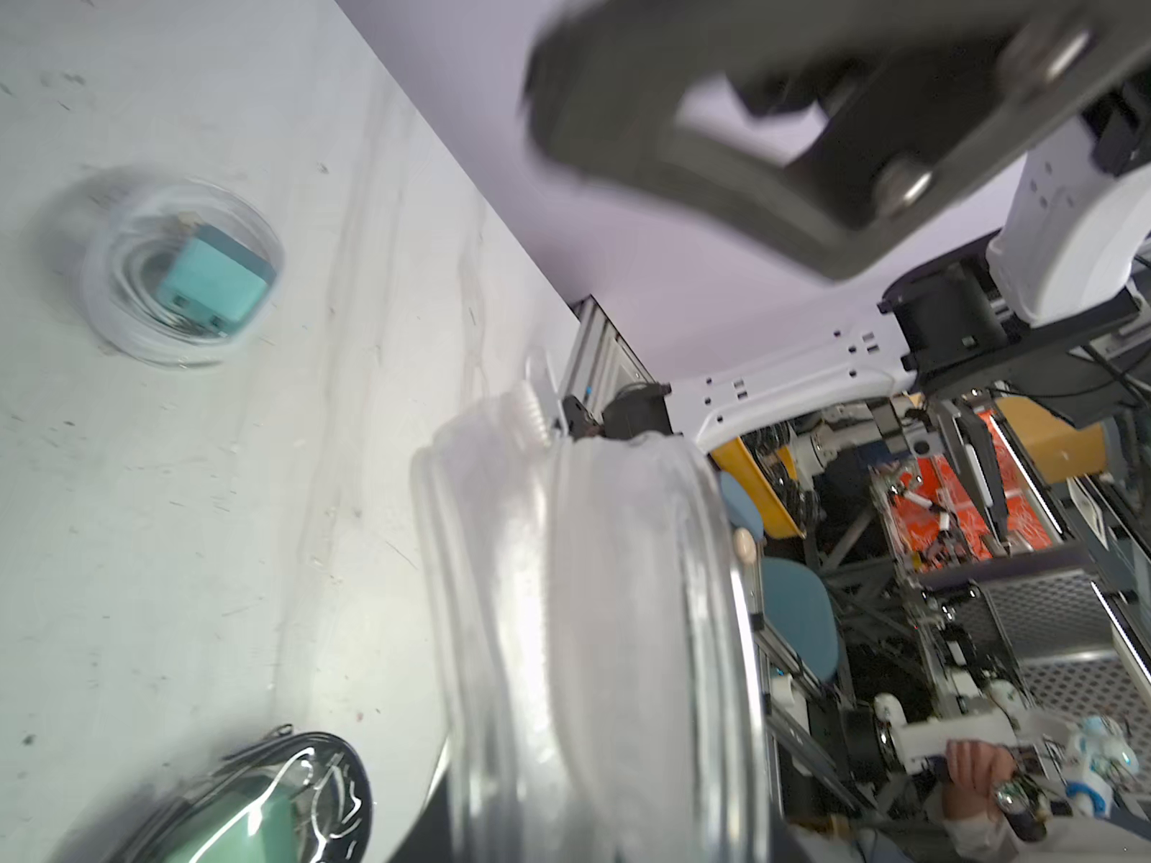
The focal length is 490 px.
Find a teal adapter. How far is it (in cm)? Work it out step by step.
Position in the image: (183, 275)
Edge pixels: (190, 322), (240, 244)
Size in pixels = √((240 − 190)² + (322 − 244)²) = 93 px
Physical size ≈ 5.5 cm
Depth = focal length × physical size ÷ size in pixels = 490 × 5.5 ÷ 93 = 29.0 cm
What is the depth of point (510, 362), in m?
0.53
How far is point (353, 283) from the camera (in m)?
0.40
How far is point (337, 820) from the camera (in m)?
0.08
